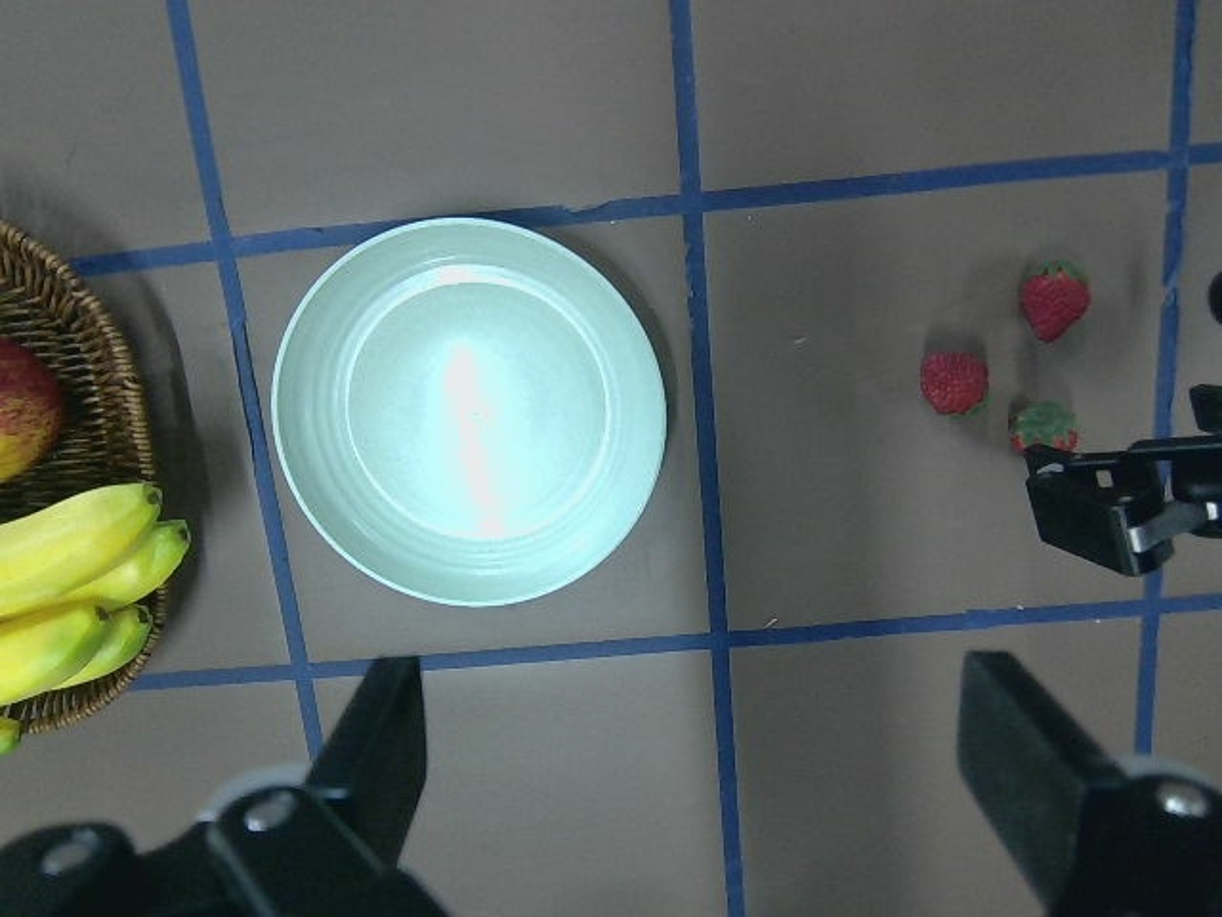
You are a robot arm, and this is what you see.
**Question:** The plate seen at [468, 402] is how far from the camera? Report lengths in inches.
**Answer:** 18.1 in

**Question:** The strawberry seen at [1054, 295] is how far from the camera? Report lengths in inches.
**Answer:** 16.7 in

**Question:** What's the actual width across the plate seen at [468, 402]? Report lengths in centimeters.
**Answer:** 19.7 cm

